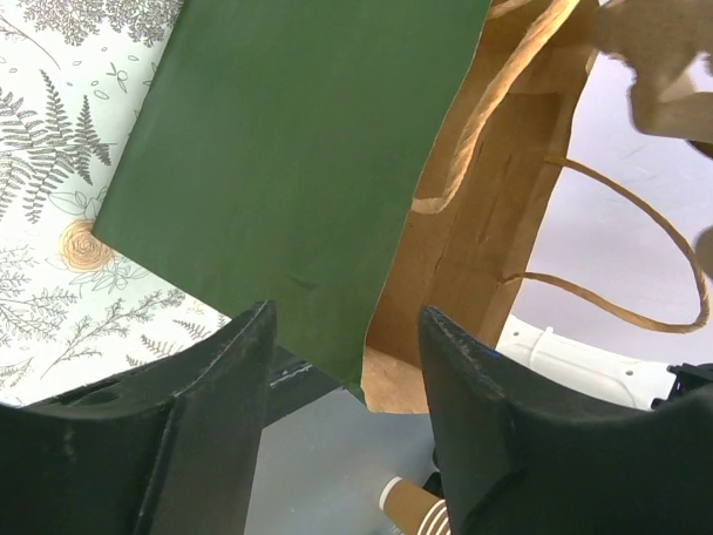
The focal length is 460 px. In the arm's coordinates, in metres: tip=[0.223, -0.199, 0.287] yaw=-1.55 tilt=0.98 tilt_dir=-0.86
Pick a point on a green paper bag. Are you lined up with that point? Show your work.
Green paper bag: at (303, 94)
Where the gripper would land if it went straight down: (57, 203)
Error right in the picture ~ 0.052 m
Error up in the picture ~ 0.069 m
Picture right, in the arm's axes = (cos(yaw), sin(yaw)) = (cos(-1.55), sin(-1.55)) = (0.021, -1.000)
Picture up, in the arm's axes = (-sin(yaw), cos(yaw)) = (1.000, 0.021)
Move = error right * picture right + error up * picture up = 0.052 * (0.021, -1.000) + 0.069 * (1.000, 0.021) = (0.070, -0.051) m
Target = tip + move = (0.223, -0.199) + (0.070, -0.051) = (0.293, -0.250) m
Distance to move = sqrt(0.070**2 + (-0.051)**2) = 0.087 m
Lined up (within 0.02 m)? 0.087 >= 0.02, so no
